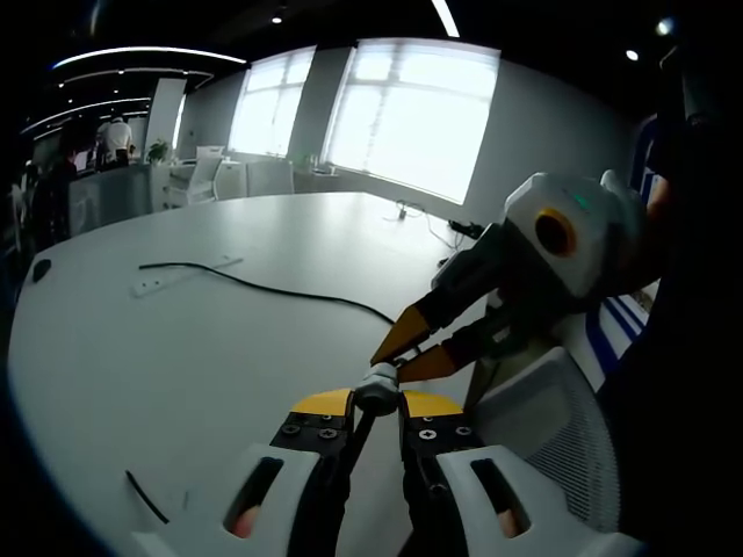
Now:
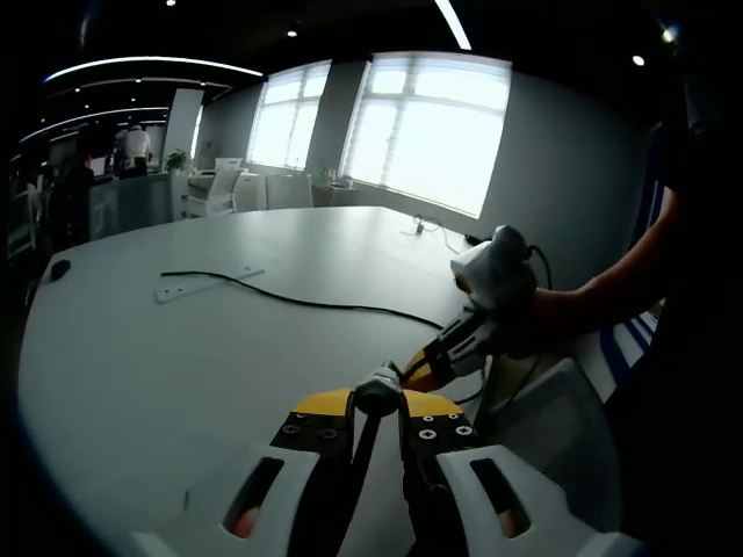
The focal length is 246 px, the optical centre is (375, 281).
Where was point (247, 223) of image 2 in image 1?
[228, 211]
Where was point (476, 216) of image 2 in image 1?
[460, 202]
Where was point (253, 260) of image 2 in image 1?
[233, 249]
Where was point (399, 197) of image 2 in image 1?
[382, 183]
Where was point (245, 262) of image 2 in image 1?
[224, 251]
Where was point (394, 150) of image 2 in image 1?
[377, 136]
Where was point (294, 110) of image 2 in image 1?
[276, 97]
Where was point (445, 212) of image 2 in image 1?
[428, 198]
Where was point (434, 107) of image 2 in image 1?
[419, 93]
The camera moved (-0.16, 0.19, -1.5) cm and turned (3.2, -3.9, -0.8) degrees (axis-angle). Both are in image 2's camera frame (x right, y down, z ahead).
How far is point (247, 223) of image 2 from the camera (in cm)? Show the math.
In image 1: (228, 211)
Lens distortion: too large to triangulate
Estimated depth ≈ 93.6 cm
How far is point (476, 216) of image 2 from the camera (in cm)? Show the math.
In image 1: (460, 202)
Lens distortion: too large to triangulate
Estimated depth ≈ 227.0 cm
